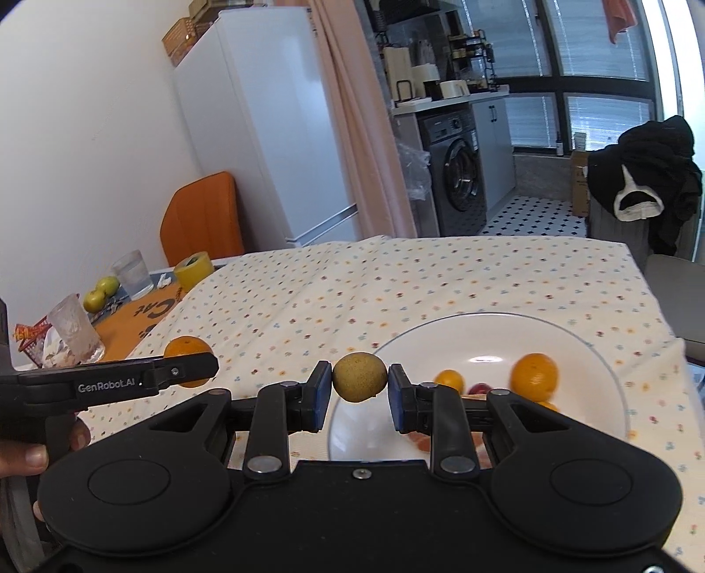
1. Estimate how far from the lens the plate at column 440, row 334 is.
The distance between the lens and the plate at column 440, row 334 is 27.6 centimeters.
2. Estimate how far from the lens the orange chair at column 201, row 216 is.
The distance between the lens and the orange chair at column 201, row 216 is 118.2 centimeters.
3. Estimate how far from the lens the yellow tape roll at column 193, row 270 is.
The distance between the lens and the yellow tape roll at column 193, row 270 is 57.6 centimeters.
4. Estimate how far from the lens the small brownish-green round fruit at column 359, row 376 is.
The distance between the lens and the small brownish-green round fruit at column 359, row 376 is 12.9 centimeters.
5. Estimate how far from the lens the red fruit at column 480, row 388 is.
The distance between the lens and the red fruit at column 480, row 388 is 22.3 centimeters.
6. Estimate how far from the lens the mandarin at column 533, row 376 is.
The distance between the lens and the mandarin at column 533, row 376 is 20.8 centimeters.
